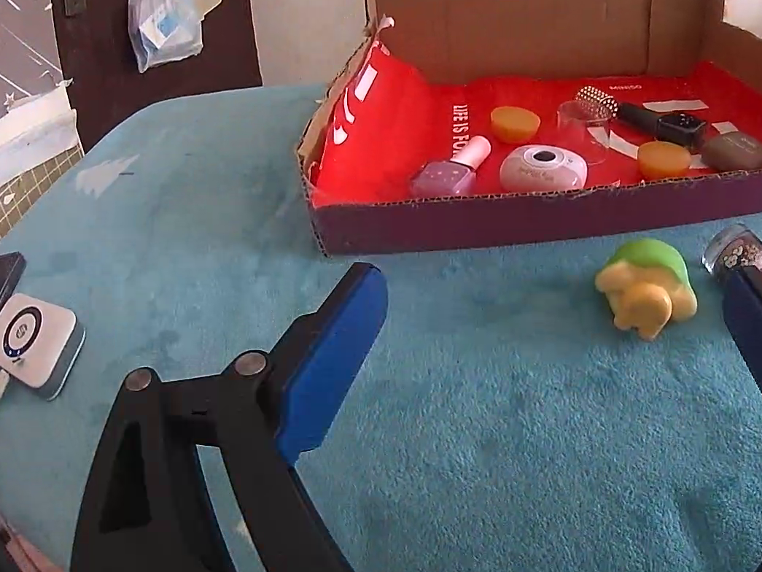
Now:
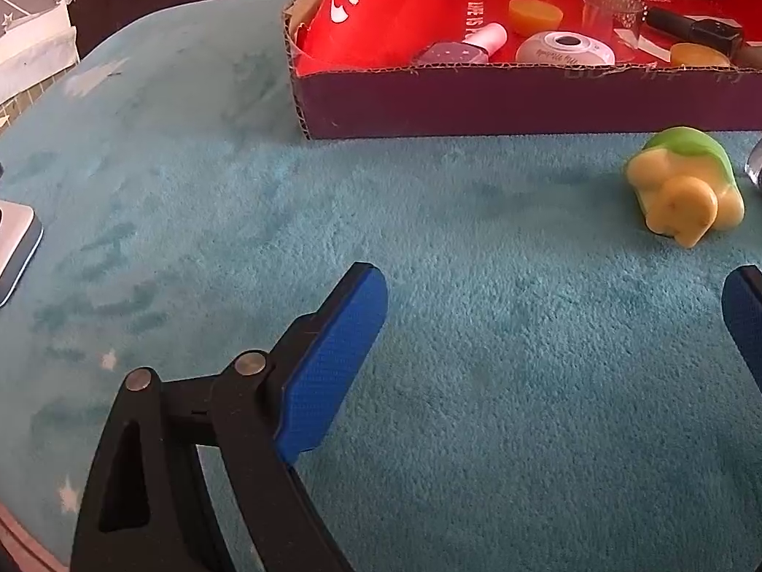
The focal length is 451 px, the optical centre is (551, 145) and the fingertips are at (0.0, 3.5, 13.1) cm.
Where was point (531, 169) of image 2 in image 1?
[519, 278]
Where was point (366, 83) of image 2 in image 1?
[374, 213]
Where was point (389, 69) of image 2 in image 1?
[393, 203]
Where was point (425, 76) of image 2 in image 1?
[424, 208]
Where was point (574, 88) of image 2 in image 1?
[551, 208]
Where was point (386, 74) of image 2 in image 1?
[391, 207]
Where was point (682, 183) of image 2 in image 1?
[641, 290]
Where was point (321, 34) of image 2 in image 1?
[327, 163]
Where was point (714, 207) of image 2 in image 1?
[668, 308]
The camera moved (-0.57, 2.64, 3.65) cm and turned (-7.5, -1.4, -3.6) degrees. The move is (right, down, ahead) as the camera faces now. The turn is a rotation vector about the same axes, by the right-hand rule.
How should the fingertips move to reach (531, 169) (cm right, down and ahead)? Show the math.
Same point in image 1: (519, 278)
Lens distortion: too large to triangulate
Depth ≈ 19.0 cm
Right of the camera = (x - centre x) · depth / focal length = (531 - 551) · 19.0 / 451 = -0.8 cm
Down from the camera = (y - centre y) · depth / focal length = (169 - 145) · 19.0 / 451 = 1.0 cm
Offset = (right, down, depth) - fingertips = (-0.8, 1.0, 19.0) - (0.0, 3.5, 13.1) = (-0.8, -2.5, 5.9) cm
Would closing now pinch that exact spot? no
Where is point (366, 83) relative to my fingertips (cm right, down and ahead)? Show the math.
Same point in image 1: (374, 213)
Lens distortion: too large to triangulate
Depth ≈ 17.3 cm
Right of the camera ≈ -7.6 cm
Down from the camera ≈ -2.5 cm
Offset = (right, down, depth) - fingertips = (-7.6, -2.5, 17.3) - (0.0, 3.5, 13.1) = (-7.6, -6.0, 4.2) cm
Would closing now pinch that exact spot? no
